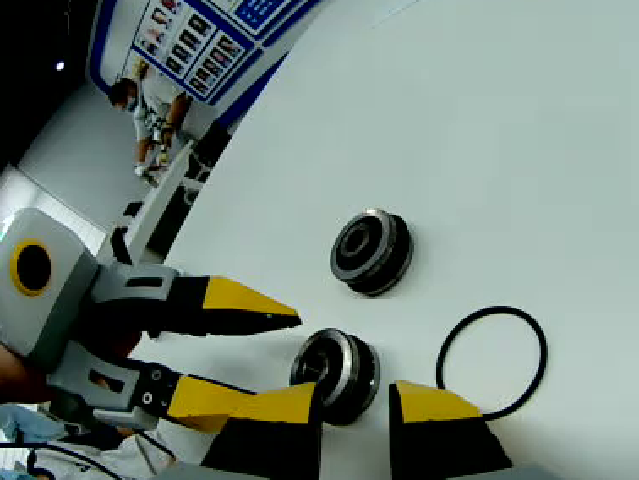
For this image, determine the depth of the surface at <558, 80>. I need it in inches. 5.7 in
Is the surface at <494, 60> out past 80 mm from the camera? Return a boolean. true
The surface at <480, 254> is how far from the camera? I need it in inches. 5.5 in
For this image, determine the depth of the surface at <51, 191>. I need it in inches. 134.2 in
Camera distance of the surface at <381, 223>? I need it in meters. 0.171 m
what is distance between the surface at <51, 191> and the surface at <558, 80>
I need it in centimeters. 471.3 cm
